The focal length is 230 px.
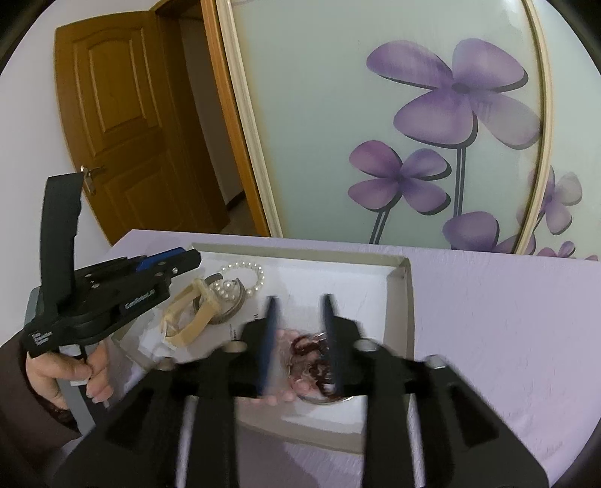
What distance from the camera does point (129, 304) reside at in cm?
10.8

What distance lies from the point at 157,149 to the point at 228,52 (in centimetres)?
107.3

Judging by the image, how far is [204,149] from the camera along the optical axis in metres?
1.63

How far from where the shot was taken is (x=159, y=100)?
111.5 centimetres

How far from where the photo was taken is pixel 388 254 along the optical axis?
9.17 inches

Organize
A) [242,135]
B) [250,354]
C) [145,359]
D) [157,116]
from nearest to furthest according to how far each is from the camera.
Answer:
[250,354] → [145,359] → [242,135] → [157,116]

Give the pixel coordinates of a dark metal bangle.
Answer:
(229, 314)

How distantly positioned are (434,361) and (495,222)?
0.67 metres

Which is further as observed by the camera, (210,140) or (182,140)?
(210,140)

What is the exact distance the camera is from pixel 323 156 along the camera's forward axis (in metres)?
0.57

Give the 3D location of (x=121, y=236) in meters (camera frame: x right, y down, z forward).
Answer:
(-1.037, -0.042, 1.058)

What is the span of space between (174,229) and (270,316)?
1583 millimetres

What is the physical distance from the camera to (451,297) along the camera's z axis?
0.20 metres

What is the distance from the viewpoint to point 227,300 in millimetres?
251

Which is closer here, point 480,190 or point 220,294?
point 220,294

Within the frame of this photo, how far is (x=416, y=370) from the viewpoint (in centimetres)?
6.9

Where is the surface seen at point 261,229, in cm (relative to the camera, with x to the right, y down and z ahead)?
(-12.7, -4.9, 76.4)

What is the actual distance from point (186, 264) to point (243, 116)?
20.19 inches
